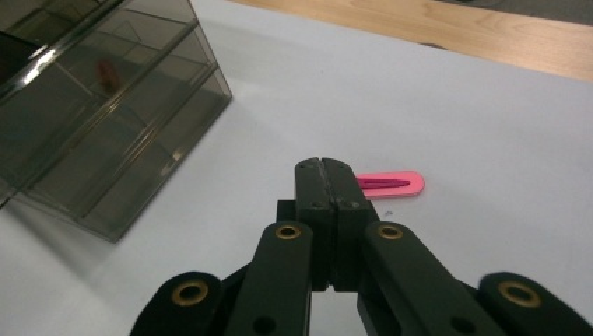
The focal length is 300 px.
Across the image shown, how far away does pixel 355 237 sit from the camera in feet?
0.261

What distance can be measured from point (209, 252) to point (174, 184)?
0.194 feet

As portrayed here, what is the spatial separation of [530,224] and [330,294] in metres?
0.114

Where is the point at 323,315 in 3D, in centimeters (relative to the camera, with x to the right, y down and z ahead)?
(1.5, 7.6, 15.6)

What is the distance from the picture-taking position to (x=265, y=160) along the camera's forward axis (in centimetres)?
21.0

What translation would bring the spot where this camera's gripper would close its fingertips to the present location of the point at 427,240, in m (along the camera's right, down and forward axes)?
(0.064, 0.031, 0.055)

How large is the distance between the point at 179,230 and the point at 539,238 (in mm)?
205

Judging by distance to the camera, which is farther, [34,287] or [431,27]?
[431,27]

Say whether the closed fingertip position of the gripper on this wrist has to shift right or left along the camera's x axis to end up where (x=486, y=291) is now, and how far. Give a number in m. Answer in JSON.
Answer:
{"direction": "right", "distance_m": 0.027}

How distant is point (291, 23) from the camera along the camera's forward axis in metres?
0.280

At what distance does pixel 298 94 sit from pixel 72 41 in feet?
0.471

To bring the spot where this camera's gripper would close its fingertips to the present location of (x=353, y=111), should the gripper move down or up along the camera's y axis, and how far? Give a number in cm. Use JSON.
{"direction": "up", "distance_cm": 5.0}

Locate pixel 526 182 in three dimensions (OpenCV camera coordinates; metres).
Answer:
(0.133, 0.008, 0.174)

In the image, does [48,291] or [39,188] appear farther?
[48,291]

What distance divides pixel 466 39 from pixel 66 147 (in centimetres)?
29.7

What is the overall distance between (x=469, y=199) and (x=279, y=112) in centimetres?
13.9

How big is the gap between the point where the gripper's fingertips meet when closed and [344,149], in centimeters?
9.8

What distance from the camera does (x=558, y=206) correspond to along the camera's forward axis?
6.47 inches

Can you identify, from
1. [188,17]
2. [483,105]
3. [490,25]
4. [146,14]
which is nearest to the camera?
[146,14]

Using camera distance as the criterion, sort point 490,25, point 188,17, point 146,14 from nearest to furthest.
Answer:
point 146,14
point 188,17
point 490,25

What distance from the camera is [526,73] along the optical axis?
0.693ft

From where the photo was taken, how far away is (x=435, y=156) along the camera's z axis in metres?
0.191

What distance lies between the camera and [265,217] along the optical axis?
18.9cm

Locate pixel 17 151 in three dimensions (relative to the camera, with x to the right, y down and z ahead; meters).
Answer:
(-0.122, -0.007, 0.132)

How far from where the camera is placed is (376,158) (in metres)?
0.197

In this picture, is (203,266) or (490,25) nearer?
(203,266)

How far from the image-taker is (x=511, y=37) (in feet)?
0.819
